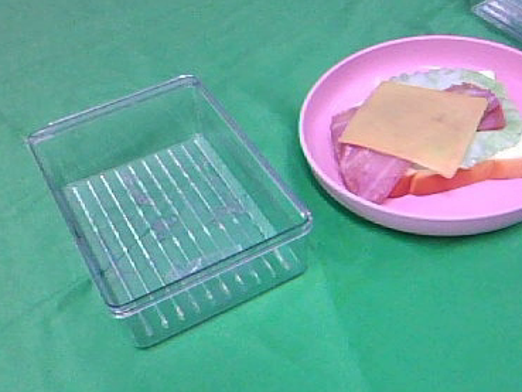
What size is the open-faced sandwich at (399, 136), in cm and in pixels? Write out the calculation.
Physical size ~ 13.9 cm
Opposite edges: (334, 147), (521, 117)
Size in pixels = sqrt((521 - 334)**2 + (147 - 117)**2) = 189 px
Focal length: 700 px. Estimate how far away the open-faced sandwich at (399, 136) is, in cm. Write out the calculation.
Distance = focal length * physical size / size in pixels = 700 * 13.9 / 189 = 51.5 cm
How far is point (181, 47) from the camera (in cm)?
65.0
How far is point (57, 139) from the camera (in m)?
0.508
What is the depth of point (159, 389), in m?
0.411
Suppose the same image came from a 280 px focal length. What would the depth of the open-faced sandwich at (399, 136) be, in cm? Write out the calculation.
Distance = focal length * physical size / size in pixels = 280 * 13.9 / 189 = 20.6 cm
